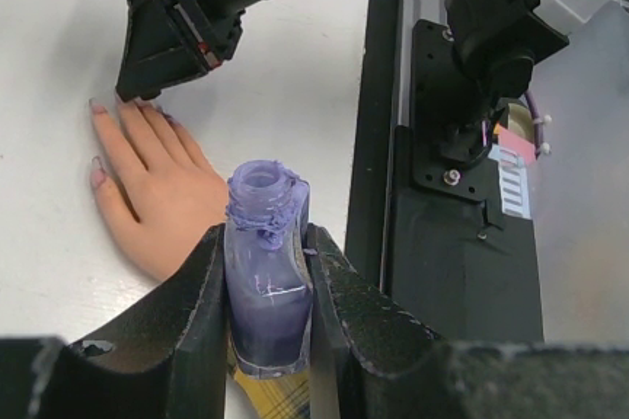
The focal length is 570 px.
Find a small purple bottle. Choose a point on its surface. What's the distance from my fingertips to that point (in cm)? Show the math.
Where the fingertips would meet: at (269, 239), depth: about 14.9 cm
Small purple bottle: at (267, 211), depth: about 12.0 cm
Forward = object depth - fingertip depth = 12.0 - 14.9 = -2.9 cm
Right of the fingertips: about 0.0 cm
Down from the fingertips: about -0.9 cm
Total distance = sqrt(forward^2 + right^2 + down^2) = sqrt((-2.9)^2 + 0.0^2 + (-0.9)^2) = 3.0 cm
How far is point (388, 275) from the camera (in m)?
0.44
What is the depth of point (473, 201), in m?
0.48
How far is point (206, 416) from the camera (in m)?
0.10
